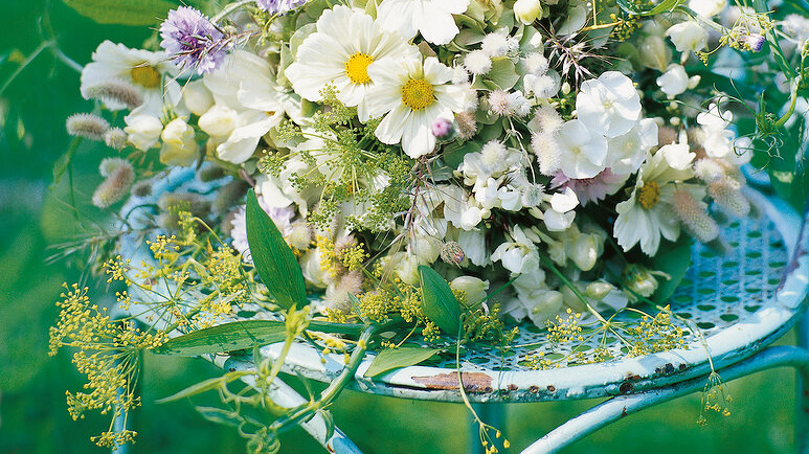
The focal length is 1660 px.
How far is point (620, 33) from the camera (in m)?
0.91
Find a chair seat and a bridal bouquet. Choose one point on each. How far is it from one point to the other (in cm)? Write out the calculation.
Chair seat: pixel (545, 366), depth ~ 88.8 cm
Bridal bouquet: pixel (427, 104), depth ~ 87.9 cm
Gap in the image plane ~ 15.4 cm
Depth gap = 88.8 - 87.9 = 0.9 cm
Total distance = sqrt(gap in the image plane**2 + depth gap**2) = sqrt(15.4**2 + 0.9**2) = 15.4 cm
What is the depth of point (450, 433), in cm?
145.8
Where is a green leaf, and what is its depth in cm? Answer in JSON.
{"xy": [226, 338], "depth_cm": 87.2}
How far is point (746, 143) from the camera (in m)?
0.92
